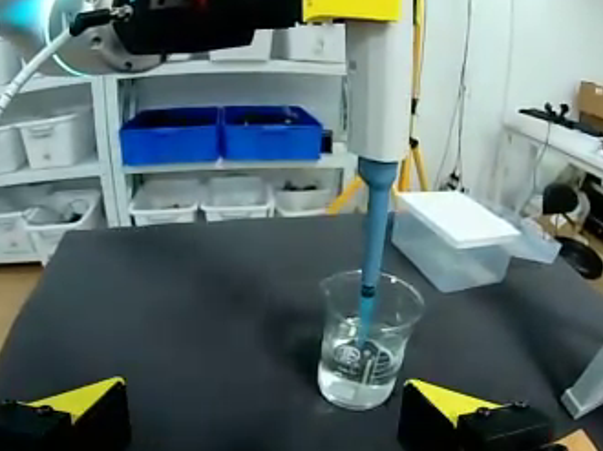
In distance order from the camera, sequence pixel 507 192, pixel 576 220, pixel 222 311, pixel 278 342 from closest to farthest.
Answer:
pixel 278 342, pixel 222 311, pixel 576 220, pixel 507 192

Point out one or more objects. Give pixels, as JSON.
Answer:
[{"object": "beaker", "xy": [368, 340]}]

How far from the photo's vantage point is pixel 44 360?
0.254m

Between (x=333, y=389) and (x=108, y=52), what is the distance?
29.4 centimetres

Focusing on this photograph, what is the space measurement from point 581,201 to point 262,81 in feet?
8.238

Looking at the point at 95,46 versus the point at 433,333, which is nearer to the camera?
the point at 95,46

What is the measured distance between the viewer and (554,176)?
8.703 ft

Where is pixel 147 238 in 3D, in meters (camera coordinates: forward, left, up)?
(0.463, 0.195, -0.015)

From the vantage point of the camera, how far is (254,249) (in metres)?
0.453

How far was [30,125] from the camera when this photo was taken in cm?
132.8

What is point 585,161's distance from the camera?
1554mm

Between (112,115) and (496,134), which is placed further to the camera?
(496,134)

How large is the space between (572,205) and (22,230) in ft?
8.546

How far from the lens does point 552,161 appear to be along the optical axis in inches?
101.70

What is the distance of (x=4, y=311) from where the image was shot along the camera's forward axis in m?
1.337

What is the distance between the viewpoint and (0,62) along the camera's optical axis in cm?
121.4

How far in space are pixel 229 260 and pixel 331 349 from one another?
0.216 m

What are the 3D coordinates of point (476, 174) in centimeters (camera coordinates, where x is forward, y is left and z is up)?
(256.2, -125.7, 37.8)
